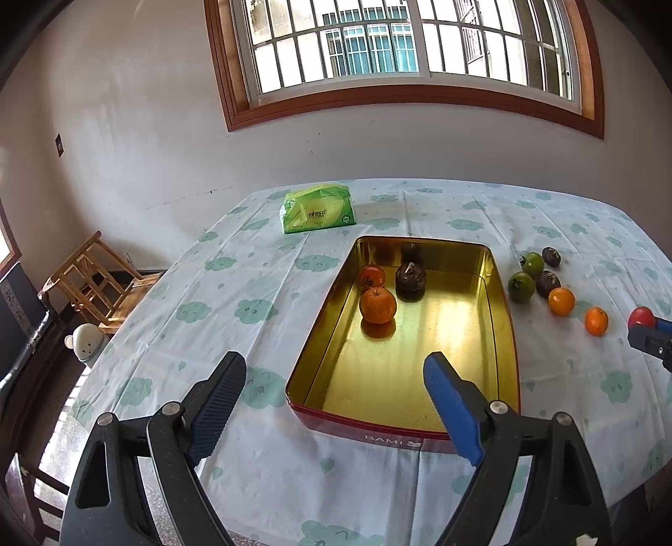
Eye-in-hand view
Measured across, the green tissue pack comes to eight centimetres.
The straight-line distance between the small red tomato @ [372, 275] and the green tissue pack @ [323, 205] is twenty-one centimetres.
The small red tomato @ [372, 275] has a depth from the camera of thirty-one centimetres.
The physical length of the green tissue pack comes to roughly thirteen centimetres.
